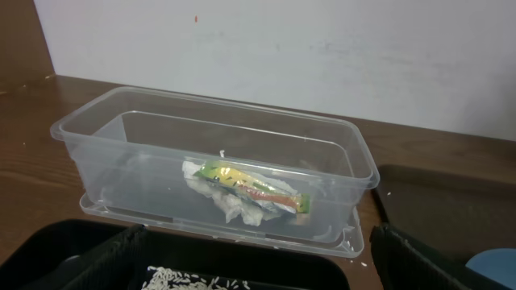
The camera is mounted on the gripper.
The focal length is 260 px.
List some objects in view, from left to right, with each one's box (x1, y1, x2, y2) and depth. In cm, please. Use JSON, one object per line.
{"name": "black tray", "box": [0, 220, 349, 290], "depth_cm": 23.1}
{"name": "clear plastic container", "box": [51, 87, 379, 257], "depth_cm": 24.8}
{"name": "crumpled white tissue", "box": [182, 161, 297, 226], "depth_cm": 28.6}
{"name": "brown tray", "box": [373, 166, 516, 263], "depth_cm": 36.0}
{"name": "blue plate", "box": [466, 249, 516, 290], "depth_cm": 25.4}

